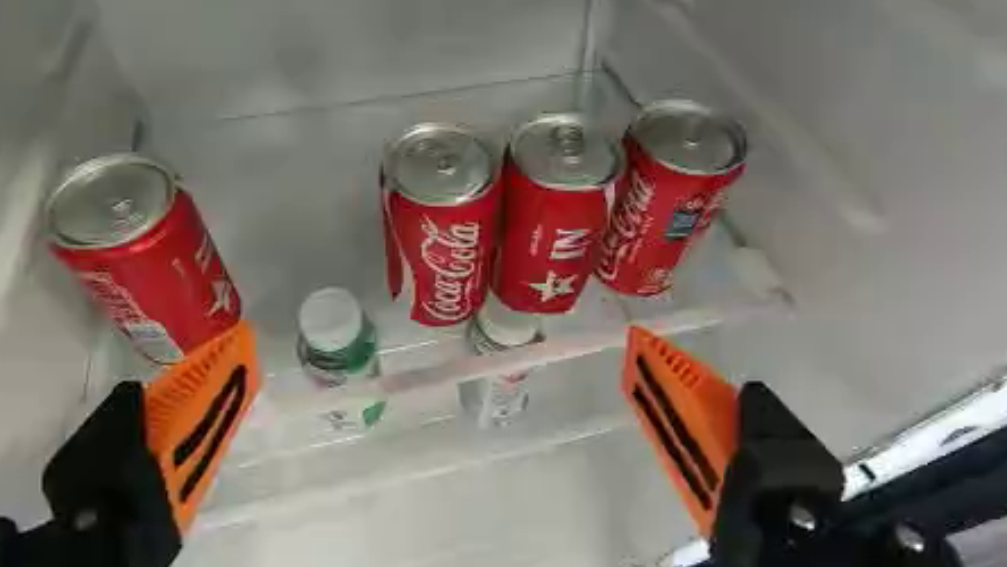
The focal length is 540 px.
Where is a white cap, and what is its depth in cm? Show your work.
Pixel: (332, 318)
Edges: (300, 319), (364, 319)
Apparent size = 364 − 300 = 64 px
Physical size ≈ 4.0 cm
Distance from the camera = focal length × physical size / apparent size = 540 × 4.0 / 64 = 33.8 cm
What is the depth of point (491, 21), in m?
0.432
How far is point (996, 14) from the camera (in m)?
0.189
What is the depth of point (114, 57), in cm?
37.5
